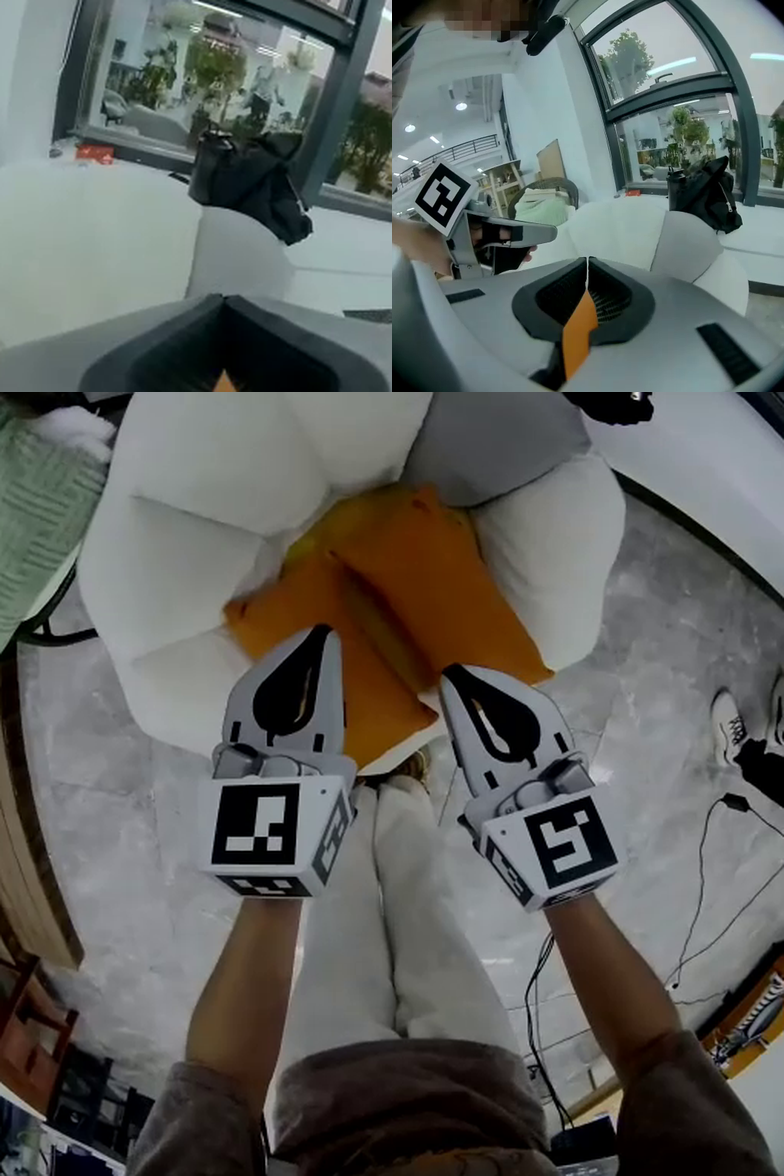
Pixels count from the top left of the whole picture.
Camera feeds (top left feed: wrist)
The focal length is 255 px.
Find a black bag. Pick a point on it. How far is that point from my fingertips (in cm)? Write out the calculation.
Where the fingertips would meet: pixel (240, 292), depth ≈ 11.0 cm
Black bag: pixel (250, 186), depth ≈ 60.8 cm
Forward = object depth - fingertip depth = 60.8 - 11.0 = 49.8 cm
Right of the fingertips ≈ 5.8 cm
Down from the fingertips ≈ -2.6 cm
Total distance = √(forward² + right² + down²) = √(49.8² + 5.8² + (-2.6)²) = 50.2 cm
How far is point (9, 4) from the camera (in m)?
0.402
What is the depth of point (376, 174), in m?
1.103
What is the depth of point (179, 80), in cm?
89.1
